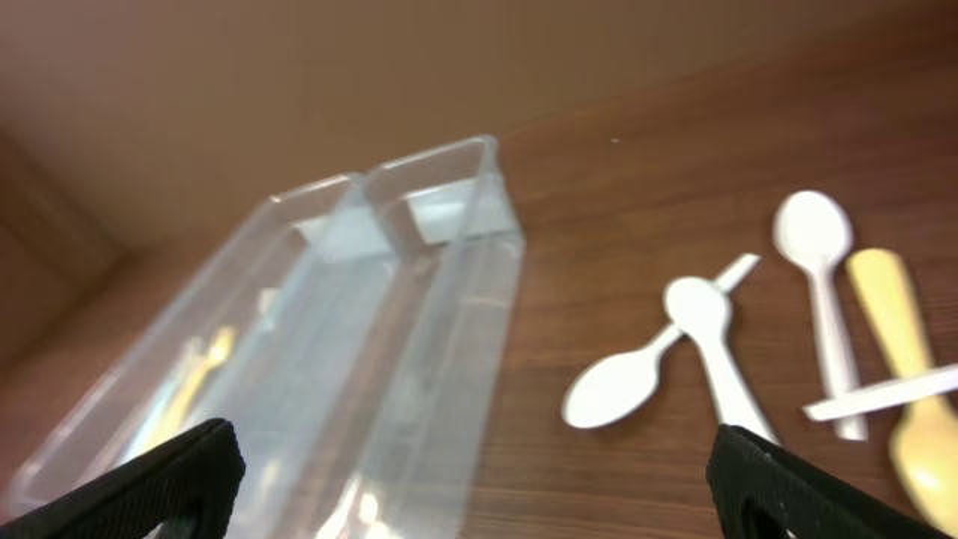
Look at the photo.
### In the approach direction, what's the distance between the fingertips and the yellow spoon located at (922, 446)? Answer in cm. Roughly is fine.
8

### Left/right offset of the yellow spoon located at (922, 446) with respect to the end effector? Answer in cm. Roughly is fine.
right 18

### Self-check: in my camera frame, up or down to aim at the yellow spoon located at (922, 446)?
down

